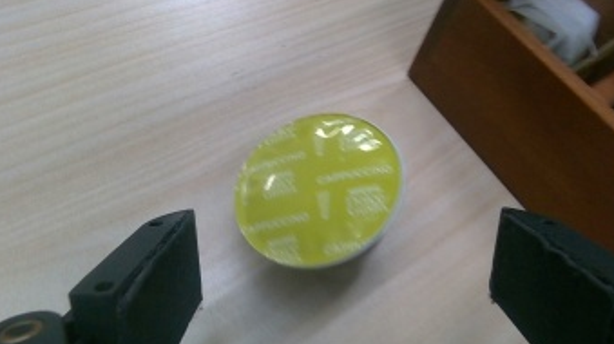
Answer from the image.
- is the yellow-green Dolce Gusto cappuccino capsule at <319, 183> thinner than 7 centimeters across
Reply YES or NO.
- YES
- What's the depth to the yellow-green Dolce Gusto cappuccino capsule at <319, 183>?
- about 4.8 inches
